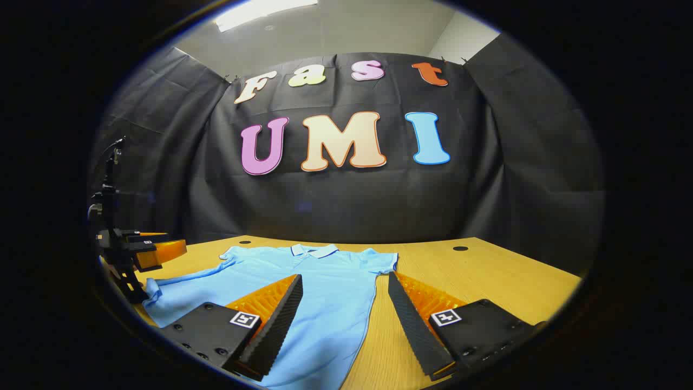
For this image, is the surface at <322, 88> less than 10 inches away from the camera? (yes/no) No.
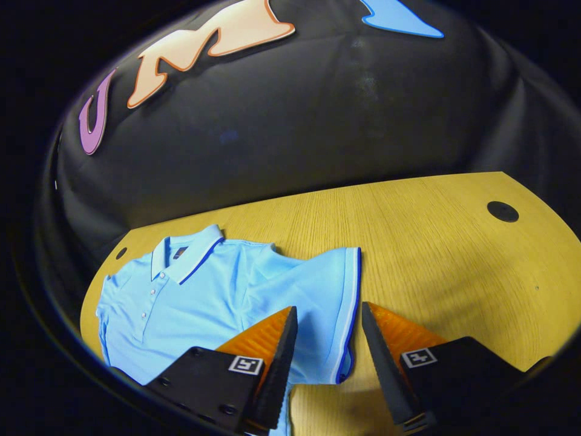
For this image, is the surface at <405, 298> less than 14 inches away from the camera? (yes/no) Yes.
